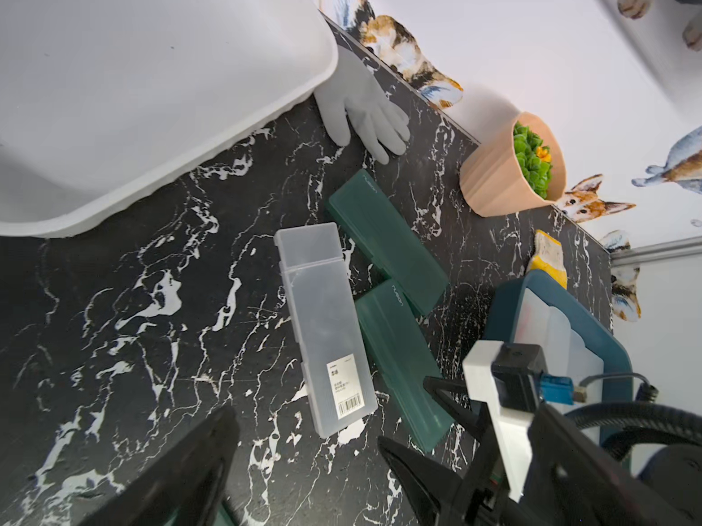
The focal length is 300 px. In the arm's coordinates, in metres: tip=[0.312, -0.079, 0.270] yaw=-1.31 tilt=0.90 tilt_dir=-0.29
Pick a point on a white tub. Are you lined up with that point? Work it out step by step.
White tub: pixel (116, 82)
Spot straight below the gripper: (245, 364)
Offset right in the image ~ -0.142 m
Offset up in the image ~ 0.247 m
Image right, in the arm's axes = (cos(yaw), sin(yaw)) = (cos(-1.31), sin(-1.31)) = (0.258, -0.966)
Image up, in the arm's axes = (-sin(yaw), cos(yaw)) = (0.966, 0.258)
Move = offset right * image right + offset up * image up = -0.142 * (0.258, -0.966) + 0.247 * (0.966, 0.258) = (0.202, 0.201) m
New position = tip + move = (0.312, -0.079) + (0.202, 0.201) = (0.514, 0.122) m
Length of the move = sqrt(0.202**2 + 0.201**2) = 0.285 m
Lined up (within 0.02 m)? 0.285 >= 0.02, so no
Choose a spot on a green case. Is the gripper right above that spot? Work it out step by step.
Green case: pixel (364, 213)
Spot straight below the gripper: (245, 364)
Offset right in the image ~ 0.117 m
Offset up in the image ~ 0.166 m
Image right, in the arm's axes = (cos(yaw), sin(yaw)) = (cos(-1.31), sin(-1.31)) = (0.258, -0.966)
Image up, in the arm's axes = (-sin(yaw), cos(yaw)) = (0.966, 0.258)
Move = offset right * image right + offset up * image up = 0.117 * (0.258, -0.966) + 0.166 * (0.966, 0.258) = (0.191, -0.070) m
New position = tip + move = (0.312, -0.079) + (0.191, -0.070) = (0.503, -0.149) m
Length of the move = sqrt(0.191**2 + (-0.070)**2) = 0.203 m
Lined up (within 0.02 m)? 0.203 >= 0.02, so no
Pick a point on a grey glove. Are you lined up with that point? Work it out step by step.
Grey glove: pixel (352, 93)
Spot straight below the gripper: (245, 364)
Offset right in the image ~ 0.093 m
Offset up in the image ~ 0.323 m
Image right, in the arm's axes = (cos(yaw), sin(yaw)) = (cos(-1.31), sin(-1.31)) = (0.258, -0.966)
Image up, in the arm's axes = (-sin(yaw), cos(yaw)) = (0.966, 0.258)
Move = offset right * image right + offset up * image up = 0.093 * (0.258, -0.966) + 0.323 * (0.966, 0.258) = (0.336, -0.007) m
New position = tip + move = (0.312, -0.079) + (0.336, -0.007) = (0.648, -0.086) m
Length of the move = sqrt(0.336**2 + (-0.007)**2) = 0.336 m
Lined up (within 0.02 m)? 0.336 >= 0.02, so no
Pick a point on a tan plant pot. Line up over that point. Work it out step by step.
Tan plant pot: pixel (496, 188)
Spot straight below the gripper: (245, 364)
Offset right in the image ~ 0.310 m
Offset up in the image ~ 0.226 m
Image right, in the arm's axes = (cos(yaw), sin(yaw)) = (cos(-1.31), sin(-1.31)) = (0.258, -0.966)
Image up, in the arm's axes = (-sin(yaw), cos(yaw)) = (0.966, 0.258)
Move = offset right * image right + offset up * image up = 0.310 * (0.258, -0.966) + 0.226 * (0.966, 0.258) = (0.298, -0.241) m
New position = tip + move = (0.312, -0.079) + (0.298, -0.241) = (0.610, -0.320) m
Length of the move = sqrt(0.298**2 + (-0.241)**2) = 0.383 m
Lined up before the move (within 0.02 m)? 0.383 >= 0.02, so no
